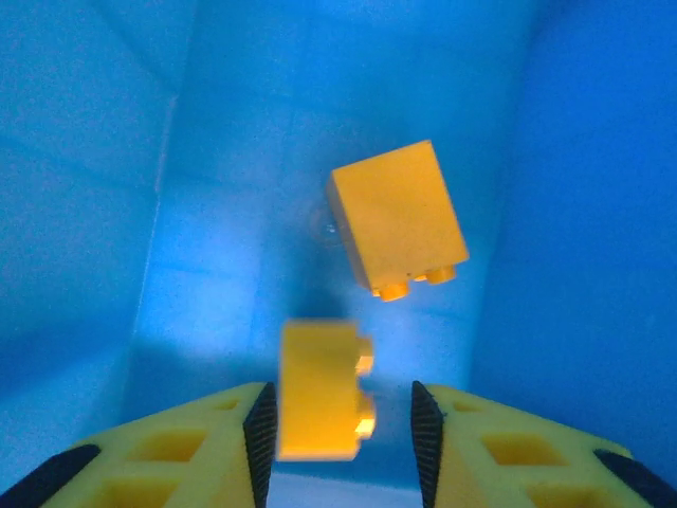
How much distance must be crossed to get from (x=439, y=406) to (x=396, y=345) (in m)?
0.078

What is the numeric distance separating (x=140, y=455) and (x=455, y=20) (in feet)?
0.550

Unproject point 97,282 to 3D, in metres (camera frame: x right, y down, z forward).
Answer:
(-0.070, 0.008, 0.118)

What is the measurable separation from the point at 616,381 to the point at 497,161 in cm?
9.1

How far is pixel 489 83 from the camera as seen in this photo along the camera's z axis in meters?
0.155

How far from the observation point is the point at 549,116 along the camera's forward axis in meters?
0.135

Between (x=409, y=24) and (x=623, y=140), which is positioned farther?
(x=409, y=24)

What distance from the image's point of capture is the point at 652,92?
0.316ft

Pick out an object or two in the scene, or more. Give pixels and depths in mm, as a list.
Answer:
- blurred orange brick (317,392): 110 mm

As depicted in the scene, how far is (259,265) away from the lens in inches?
5.87

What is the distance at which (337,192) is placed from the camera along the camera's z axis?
0.124 meters

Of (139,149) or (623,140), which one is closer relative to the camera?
(623,140)

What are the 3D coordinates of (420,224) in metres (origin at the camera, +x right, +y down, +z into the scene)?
(0.025, -0.009, 0.124)

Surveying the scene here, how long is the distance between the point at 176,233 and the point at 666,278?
0.141 metres

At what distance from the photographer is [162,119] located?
0.462 feet

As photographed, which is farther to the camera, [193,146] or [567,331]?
[193,146]

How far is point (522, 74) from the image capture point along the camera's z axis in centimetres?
15.6

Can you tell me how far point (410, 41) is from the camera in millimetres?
153
